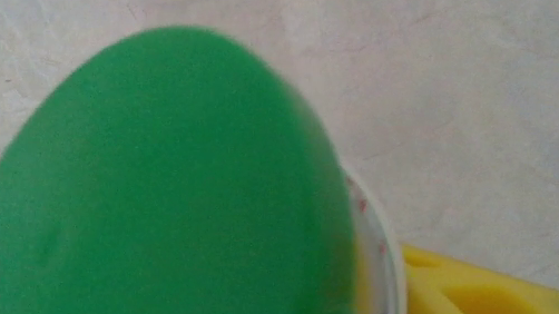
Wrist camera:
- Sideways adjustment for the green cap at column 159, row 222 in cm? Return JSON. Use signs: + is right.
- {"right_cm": -1}
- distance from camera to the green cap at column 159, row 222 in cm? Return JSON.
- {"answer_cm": 6}
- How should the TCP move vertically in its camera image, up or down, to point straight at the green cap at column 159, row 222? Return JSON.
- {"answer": "up"}
